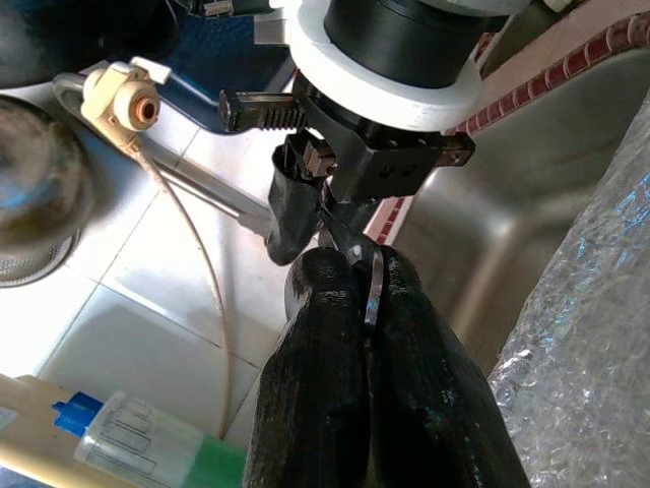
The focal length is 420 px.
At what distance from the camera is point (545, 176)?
42.5 centimetres

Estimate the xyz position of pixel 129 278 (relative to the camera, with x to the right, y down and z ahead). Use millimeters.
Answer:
(-255, 41, 518)

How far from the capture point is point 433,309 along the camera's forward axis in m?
0.072

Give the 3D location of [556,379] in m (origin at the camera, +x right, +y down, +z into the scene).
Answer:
(0.074, 0.044, 0.132)

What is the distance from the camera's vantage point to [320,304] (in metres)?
0.070

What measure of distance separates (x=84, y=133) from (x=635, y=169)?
57.3 centimetres

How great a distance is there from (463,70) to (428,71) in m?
0.021

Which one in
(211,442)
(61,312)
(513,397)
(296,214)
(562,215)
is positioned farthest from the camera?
(61,312)

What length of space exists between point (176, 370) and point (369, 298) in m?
0.505

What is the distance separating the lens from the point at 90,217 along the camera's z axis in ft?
1.711

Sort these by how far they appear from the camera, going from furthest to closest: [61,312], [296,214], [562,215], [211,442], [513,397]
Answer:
[61,312] → [562,215] → [211,442] → [296,214] → [513,397]

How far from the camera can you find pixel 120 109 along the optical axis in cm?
34.0

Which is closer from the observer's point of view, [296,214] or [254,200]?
[296,214]

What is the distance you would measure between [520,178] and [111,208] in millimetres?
501

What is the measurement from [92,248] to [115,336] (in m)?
0.115

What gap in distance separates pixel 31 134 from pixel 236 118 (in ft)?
1.306

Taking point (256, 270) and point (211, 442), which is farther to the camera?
point (256, 270)

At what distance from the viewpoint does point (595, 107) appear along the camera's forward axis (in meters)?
0.317

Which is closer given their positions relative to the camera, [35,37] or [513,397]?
[513,397]

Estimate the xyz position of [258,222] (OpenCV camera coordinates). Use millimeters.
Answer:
(-85, -28, 490)

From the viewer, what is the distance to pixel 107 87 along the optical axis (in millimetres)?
338

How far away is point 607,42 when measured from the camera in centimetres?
27.1

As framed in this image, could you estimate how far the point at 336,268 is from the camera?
0.269 ft
